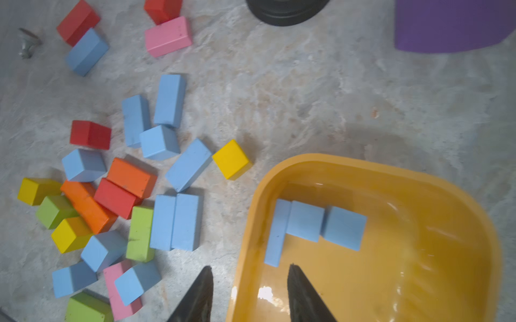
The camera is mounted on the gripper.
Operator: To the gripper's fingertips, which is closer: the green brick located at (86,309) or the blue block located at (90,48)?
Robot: green brick
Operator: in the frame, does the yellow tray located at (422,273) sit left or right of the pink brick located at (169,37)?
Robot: right
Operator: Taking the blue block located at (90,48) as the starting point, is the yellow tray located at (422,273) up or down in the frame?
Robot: down
